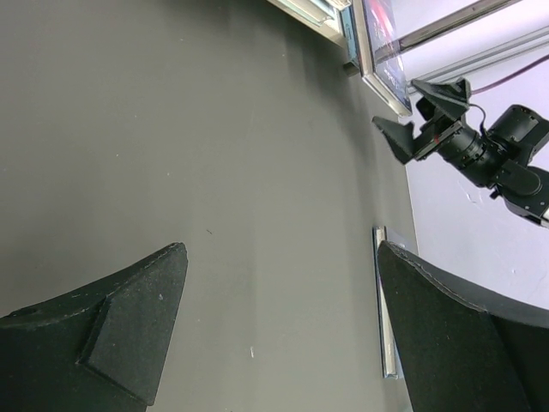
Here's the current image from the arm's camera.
Could you check which is nearer to the camera, point (137, 279) or point (497, 107)? -> point (137, 279)
In this image, is point (485, 275) over 1000 millimetres away from the camera? -> no
distance point (485, 275) and point (422, 88)
Give it in millimetres. Number only. -> 508
Which is the closer of the two, point (401, 259) or point (51, 253)? -> point (401, 259)
Which is farther out, point (116, 257) or point (422, 88)? -> point (422, 88)
Say how far point (137, 279) is from point (401, 259). Give it in millimetres. Number only. -> 89
